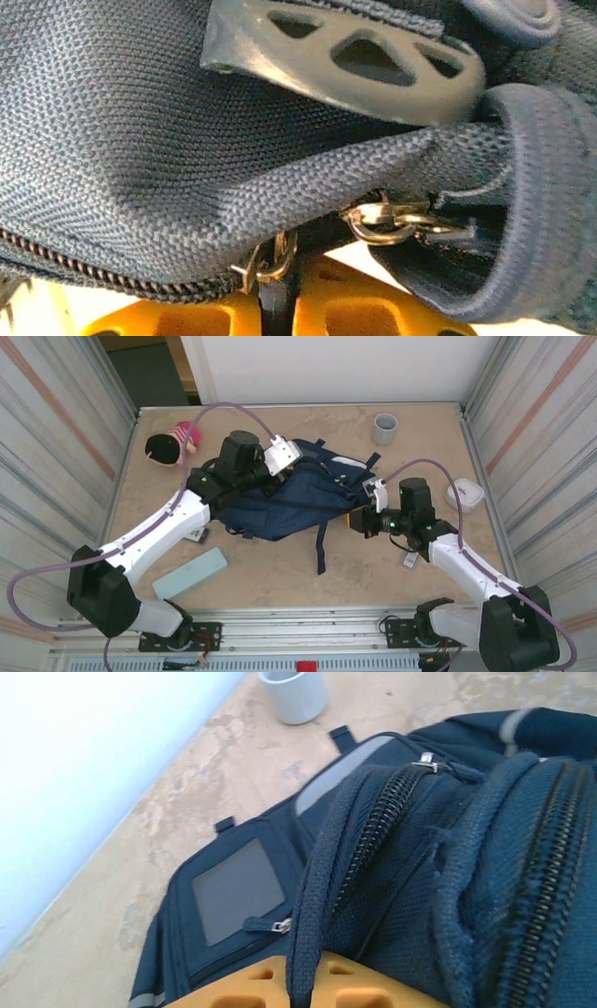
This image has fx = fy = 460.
Q: The backpack at (x=80, y=69) is on the left or the right of the end effector?
A: Confirmed: left.
Q: What's the left-right, up-down, front-back correction to get the jaws on the metal slider at (x=268, y=259)?
A: It's 0.3 cm to the left, 2.0 cm up and 1.4 cm back.
Q: Looking at the wrist feed, should the fingers be moved up or down to point at the backpack at (x=80, y=69)?
A: Nudge it up.
